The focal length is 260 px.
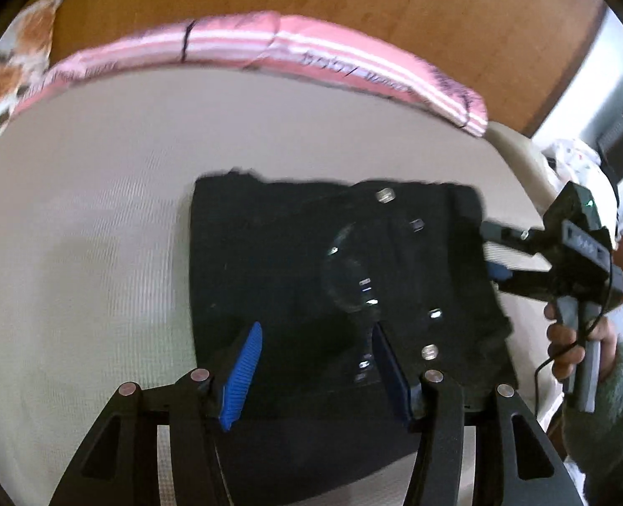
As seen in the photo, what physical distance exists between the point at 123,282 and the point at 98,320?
3.2cm

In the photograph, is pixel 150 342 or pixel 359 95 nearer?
pixel 150 342

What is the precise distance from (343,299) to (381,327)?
0.115 feet

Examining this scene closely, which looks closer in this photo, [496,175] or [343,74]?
[343,74]

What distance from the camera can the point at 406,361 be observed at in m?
0.08

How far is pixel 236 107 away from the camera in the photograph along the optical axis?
27.6cm

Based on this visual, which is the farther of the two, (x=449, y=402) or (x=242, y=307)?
(x=242, y=307)

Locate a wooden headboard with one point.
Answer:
(355,1)

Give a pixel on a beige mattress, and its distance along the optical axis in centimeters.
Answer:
[105,226], 15.6 centimeters

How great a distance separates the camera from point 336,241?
0.15 m

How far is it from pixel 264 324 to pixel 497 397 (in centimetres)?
10.6

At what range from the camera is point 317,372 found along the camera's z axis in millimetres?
116

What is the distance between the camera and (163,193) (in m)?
0.19

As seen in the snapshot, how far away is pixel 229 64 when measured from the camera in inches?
12.51

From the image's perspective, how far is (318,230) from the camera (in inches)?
5.88

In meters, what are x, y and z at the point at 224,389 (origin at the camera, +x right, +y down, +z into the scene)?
(-0.026, 0.041, 0.067)

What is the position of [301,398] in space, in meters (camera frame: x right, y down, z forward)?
(-0.005, 0.069, 0.110)

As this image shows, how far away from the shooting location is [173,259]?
16.2 centimetres

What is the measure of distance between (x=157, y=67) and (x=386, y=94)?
41.1 cm
